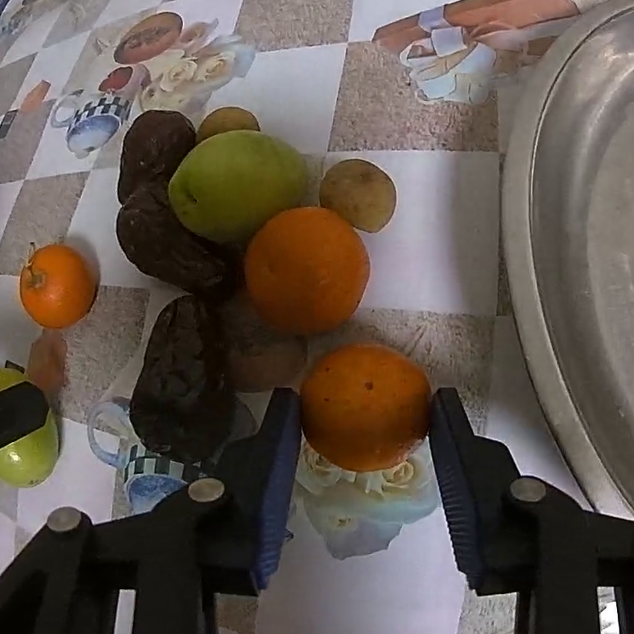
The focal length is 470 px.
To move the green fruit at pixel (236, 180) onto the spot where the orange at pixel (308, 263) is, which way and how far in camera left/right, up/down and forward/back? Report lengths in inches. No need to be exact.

1 inch right / 1 inch down / 0 inches back

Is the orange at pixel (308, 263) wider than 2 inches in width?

no

